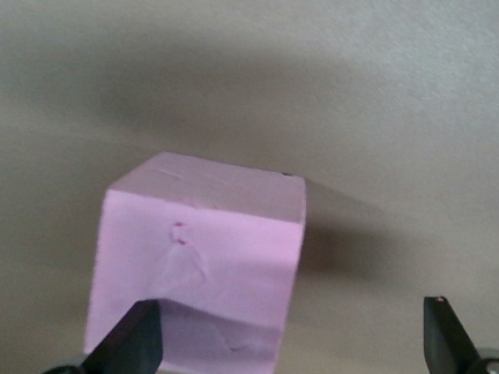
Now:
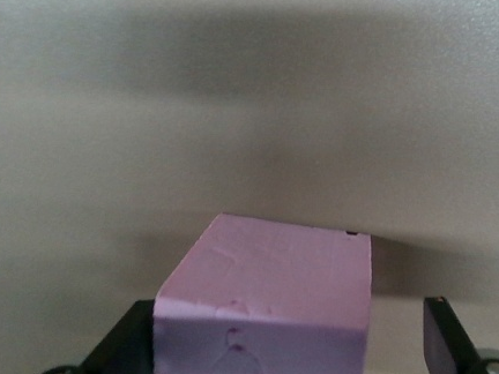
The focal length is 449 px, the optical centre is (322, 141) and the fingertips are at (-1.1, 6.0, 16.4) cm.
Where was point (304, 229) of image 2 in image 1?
[244, 168]
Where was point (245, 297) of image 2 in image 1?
[192, 198]
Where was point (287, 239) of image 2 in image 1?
[228, 172]
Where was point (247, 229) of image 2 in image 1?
[191, 162]
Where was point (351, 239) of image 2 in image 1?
[287, 178]
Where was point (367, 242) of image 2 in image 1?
[302, 181]
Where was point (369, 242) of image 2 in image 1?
[303, 181]
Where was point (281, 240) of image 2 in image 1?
[223, 172]
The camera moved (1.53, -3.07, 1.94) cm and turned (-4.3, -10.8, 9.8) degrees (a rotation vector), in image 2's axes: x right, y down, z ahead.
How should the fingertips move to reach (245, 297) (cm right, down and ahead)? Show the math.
Same point in image 1: (192, 198)
Lens distortion: small
With the camera's turn undone = (192, 198) rotated by (4.3, 10.8, -9.8) degrees = (288, 176)
Shift in y = 176 − 297 = -121 px
Pixels from centre = 176 − 141 = 35 px
Depth = (focal length × move down − pixels from centre × move ahead) ÷ shift = (449 × (-3.07) − 35 × 1.94) ÷ (-121) = (-1378.43 − 67.9) ÷ (-121) = -1446.33 ÷ (-121) = 12.0 cm
Right of the camera = (x − centre x) × depth ÷ focal length = (245 − 322) × 12.0 ÷ 449 = -2.1 cm
Down from the camera = (y − centre y) × depth ÷ focal length = (297 − 141) × 12.0 ÷ 449 = 4.2 cm
Offset = (right, down, depth) − fingertips = (-2.1, 4.2, 12.0) − (-1.1, 6.0, 16.4) = (-1.0, -1.8, -4.4) cm
Is that point where the fingertips would close? no
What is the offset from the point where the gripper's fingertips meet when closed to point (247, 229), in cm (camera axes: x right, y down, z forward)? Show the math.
Same point in image 1: (191, 162)
Lens distortion: small
With the camera's turn undone = (191, 162) rotated by (4.3, 10.8, -9.8) degrees = (281, 142)
Shift in y = 142 − 229 = -87 px
Pixels from centre = 142 − 141 = 1 px
Depth = (focal length × move down − pixels from centre × move ahead) ÷ shift = (449 × (-3.07) − 1 × 1.94) ÷ (-87) = (-1378.43 − 1.94) ÷ (-87) = -1380.37 ÷ (-87) = 15.9 cm
Right of the camera = (x − centre x) × depth ÷ focal length = (247 − 322) × 15.9 ÷ 449 = -2.7 cm
Down from the camera = (y − centre y) × depth ÷ focal length = (229 − 141) × 15.9 ÷ 449 = 3.1 cm
Offset = (right, down, depth) − fingertips = (-2.7, 3.1, 15.9) − (-1.1, 6.0, 16.4) = (-1.6, -2.9, -0.5) cm
Is that point where the fingertips would close? no
